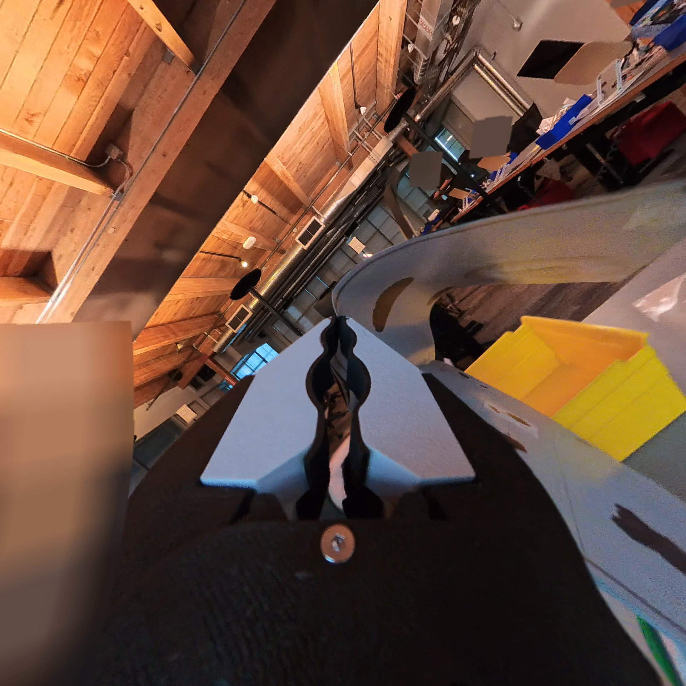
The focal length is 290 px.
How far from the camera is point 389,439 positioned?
0.240 ft

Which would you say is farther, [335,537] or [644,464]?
[644,464]

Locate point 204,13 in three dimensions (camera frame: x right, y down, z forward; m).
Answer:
(-1.080, -2.567, 2.240)

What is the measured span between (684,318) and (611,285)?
5.662 feet

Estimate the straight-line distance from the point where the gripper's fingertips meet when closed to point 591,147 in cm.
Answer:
338.7

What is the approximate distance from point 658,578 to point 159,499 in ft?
0.625

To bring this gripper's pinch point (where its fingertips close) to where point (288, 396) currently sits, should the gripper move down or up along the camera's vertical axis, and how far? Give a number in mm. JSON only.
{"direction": "down", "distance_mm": 29}

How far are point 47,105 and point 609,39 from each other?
6.501 m

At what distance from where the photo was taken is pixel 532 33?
4636mm

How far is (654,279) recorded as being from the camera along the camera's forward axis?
458 millimetres

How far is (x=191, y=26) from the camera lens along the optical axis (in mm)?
2264

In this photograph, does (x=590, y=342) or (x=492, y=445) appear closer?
(x=492, y=445)

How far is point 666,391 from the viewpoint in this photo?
29.2 centimetres

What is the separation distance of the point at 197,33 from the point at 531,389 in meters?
3.425

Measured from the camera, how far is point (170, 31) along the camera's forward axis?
1969mm

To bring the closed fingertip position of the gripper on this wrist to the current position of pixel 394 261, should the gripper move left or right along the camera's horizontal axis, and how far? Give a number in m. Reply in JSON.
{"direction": "right", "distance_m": 0.026}

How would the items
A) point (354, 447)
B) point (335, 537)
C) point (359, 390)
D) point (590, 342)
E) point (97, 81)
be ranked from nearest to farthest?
point (335, 537)
point (354, 447)
point (359, 390)
point (590, 342)
point (97, 81)

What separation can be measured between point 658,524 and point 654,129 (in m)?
3.543

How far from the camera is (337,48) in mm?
2230

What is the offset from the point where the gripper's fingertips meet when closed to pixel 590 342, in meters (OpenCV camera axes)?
(0.317, 0.012, 0.213)

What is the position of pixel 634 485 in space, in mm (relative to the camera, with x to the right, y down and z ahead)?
(190, 93, 188)

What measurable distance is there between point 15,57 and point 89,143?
26.34 inches

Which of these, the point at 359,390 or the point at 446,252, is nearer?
the point at 359,390

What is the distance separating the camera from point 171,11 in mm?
2139

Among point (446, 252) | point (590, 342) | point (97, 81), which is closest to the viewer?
point (446, 252)

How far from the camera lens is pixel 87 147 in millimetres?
2365

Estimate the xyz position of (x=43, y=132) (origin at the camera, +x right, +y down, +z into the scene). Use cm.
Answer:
(-214.8, -151.0, 206.4)
